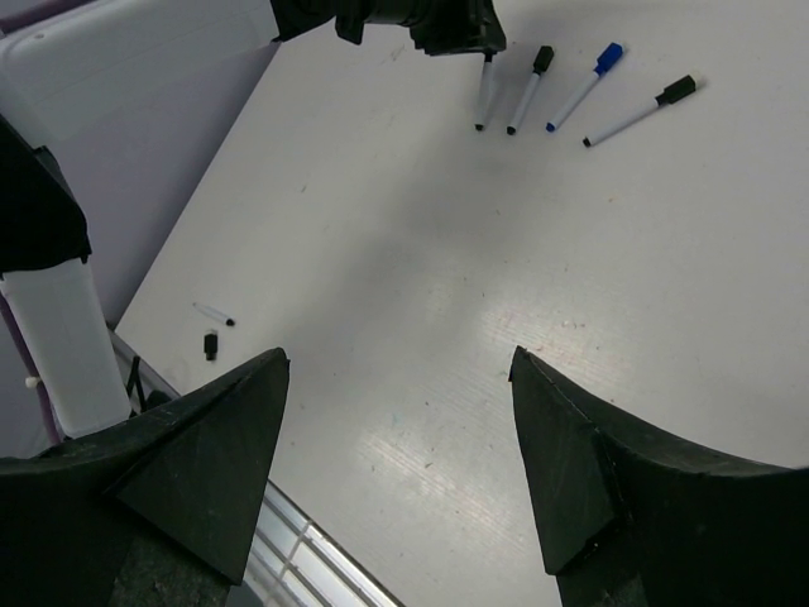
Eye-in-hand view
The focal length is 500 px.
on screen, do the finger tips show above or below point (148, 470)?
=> Above
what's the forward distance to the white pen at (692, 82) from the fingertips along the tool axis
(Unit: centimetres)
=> Around 35.4 cm
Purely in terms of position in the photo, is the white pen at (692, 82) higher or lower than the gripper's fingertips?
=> Higher
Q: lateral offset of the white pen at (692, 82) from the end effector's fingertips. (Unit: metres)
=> 0.252 m to the right
